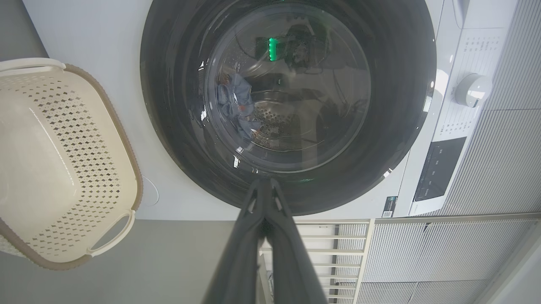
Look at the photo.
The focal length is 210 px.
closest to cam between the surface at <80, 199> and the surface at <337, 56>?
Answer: That would be the surface at <337, 56>.
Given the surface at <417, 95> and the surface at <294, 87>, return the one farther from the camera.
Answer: The more distant is the surface at <294, 87>.
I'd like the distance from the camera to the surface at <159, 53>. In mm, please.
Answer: Roughly 326 mm.
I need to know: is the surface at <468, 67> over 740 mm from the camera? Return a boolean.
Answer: False
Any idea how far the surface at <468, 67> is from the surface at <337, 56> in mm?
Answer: About 223 mm apart.
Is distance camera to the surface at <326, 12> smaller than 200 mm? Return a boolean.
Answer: False
